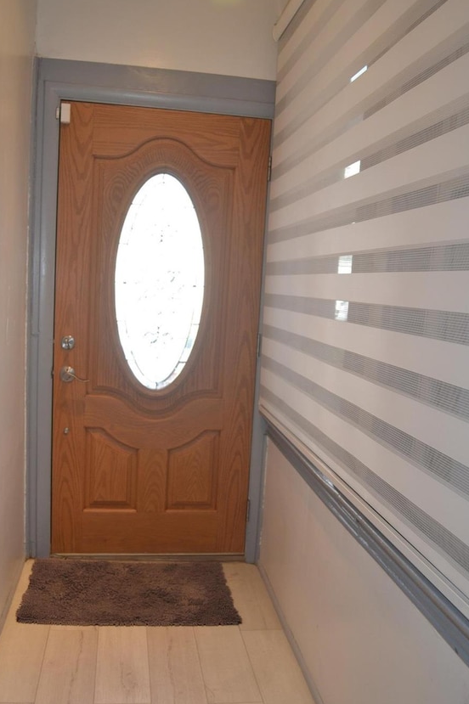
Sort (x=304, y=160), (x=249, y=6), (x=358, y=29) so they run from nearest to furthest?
(x=358, y=29) < (x=304, y=160) < (x=249, y=6)

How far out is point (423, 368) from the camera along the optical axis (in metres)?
1.52

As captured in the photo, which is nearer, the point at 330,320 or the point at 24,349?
the point at 330,320

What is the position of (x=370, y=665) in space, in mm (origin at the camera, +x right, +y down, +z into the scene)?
(372, 861, 1830)

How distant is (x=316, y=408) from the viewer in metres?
2.33

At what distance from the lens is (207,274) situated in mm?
3316

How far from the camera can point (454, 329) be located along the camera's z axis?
1380mm

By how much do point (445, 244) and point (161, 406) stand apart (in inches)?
84.0

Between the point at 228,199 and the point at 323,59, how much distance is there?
0.97m

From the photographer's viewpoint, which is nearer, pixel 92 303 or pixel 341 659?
pixel 341 659

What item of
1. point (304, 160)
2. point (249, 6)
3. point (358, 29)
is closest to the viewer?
point (358, 29)

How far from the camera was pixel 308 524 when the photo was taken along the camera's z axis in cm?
252

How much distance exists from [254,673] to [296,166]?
6.53ft

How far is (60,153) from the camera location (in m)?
3.14

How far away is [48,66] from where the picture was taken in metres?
3.08

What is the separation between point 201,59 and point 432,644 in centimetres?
272

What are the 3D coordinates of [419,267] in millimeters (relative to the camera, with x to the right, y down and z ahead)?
(426, -195, 1564)

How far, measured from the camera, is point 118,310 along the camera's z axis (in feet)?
10.7

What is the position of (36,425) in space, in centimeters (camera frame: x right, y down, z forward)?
(-96, 35, 325)

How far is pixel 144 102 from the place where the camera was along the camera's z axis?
3.18 meters

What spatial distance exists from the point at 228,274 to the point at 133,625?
1.67 m

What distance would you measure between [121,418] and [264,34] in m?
1.96
